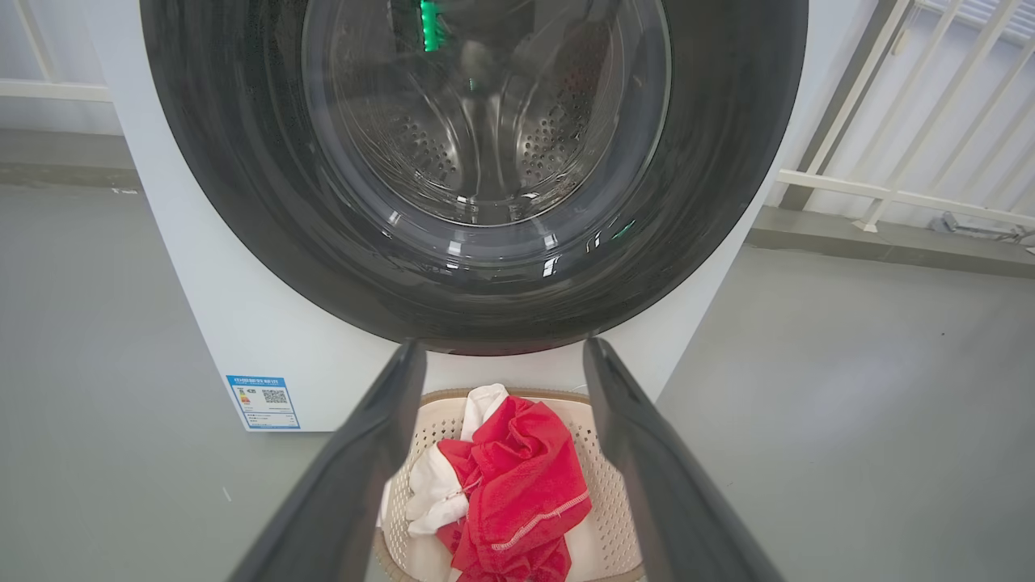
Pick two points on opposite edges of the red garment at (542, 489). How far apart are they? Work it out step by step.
True size ≈ 15.0 cm
Endpoints: (464, 489), (587, 489)
Apparent size = 587 − 464 = 123 px
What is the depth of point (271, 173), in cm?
32.8
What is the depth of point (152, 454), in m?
0.55
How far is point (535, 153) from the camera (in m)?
0.40
